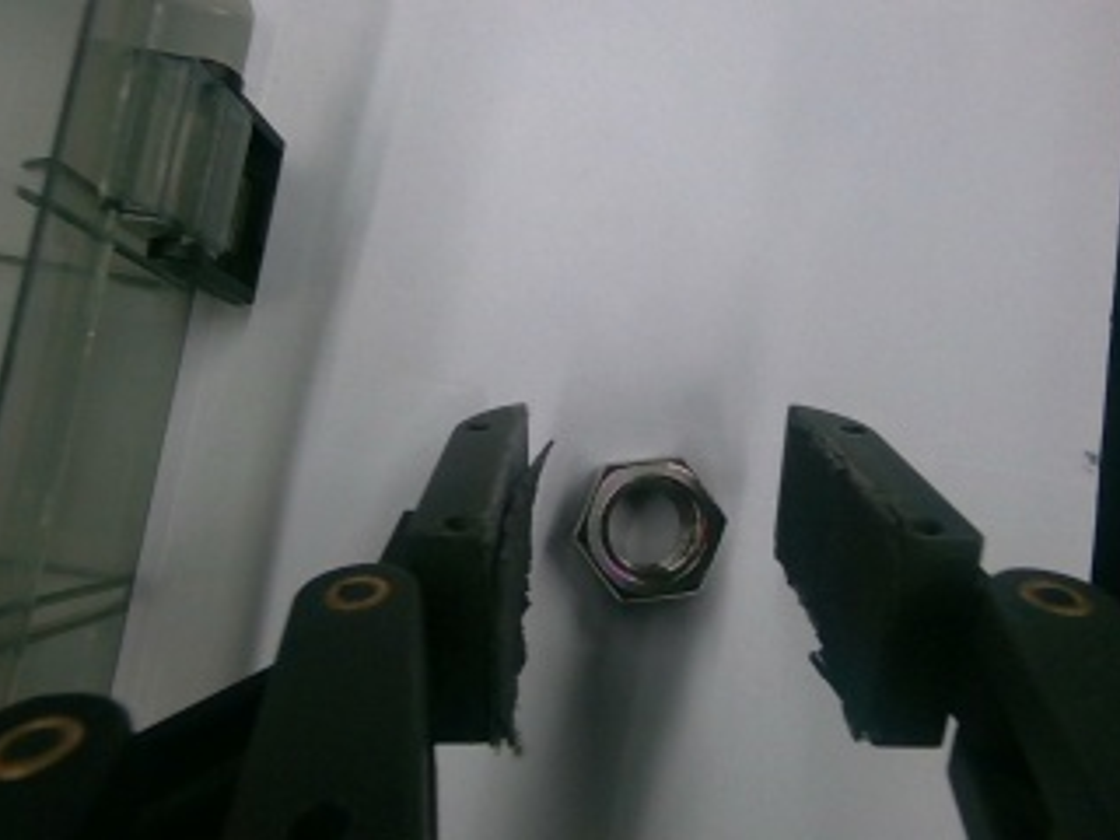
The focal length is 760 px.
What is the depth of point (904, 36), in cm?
13.4
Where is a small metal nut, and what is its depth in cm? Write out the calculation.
Location: (666, 579)
Edge pixels: (575, 530), (722, 530)
Apparent size = 722 − 575 = 147 px
Physical size ≈ 2.1 cm
Distance from the camera = focal length × physical size / apparent size = 760 × 2.1 / 147 = 10.9 cm
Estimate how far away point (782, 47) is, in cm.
13.2
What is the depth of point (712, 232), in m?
0.127
